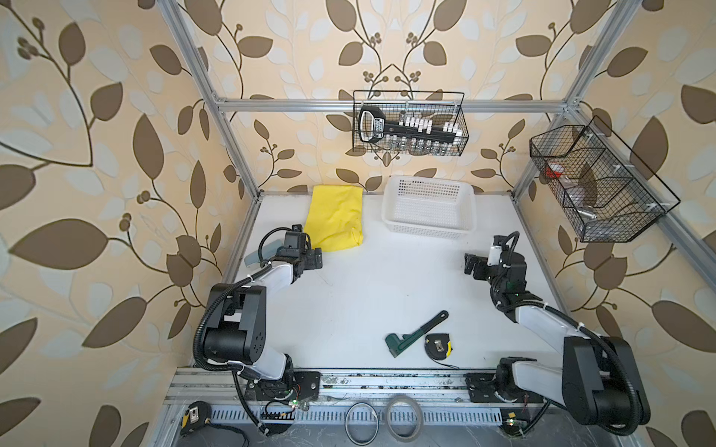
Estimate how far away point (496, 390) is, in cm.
73.3
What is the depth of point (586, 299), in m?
0.88
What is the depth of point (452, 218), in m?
1.14
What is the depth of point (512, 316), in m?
0.65
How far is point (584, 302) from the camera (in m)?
0.89
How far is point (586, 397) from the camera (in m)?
0.41
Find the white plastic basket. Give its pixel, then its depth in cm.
(421, 205), 118.7 cm
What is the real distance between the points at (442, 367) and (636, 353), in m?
0.50
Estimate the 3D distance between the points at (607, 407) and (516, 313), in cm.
23.6
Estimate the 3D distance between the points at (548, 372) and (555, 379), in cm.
3.0
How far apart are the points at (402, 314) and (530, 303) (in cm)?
41.2
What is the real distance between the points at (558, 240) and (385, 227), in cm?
64.5
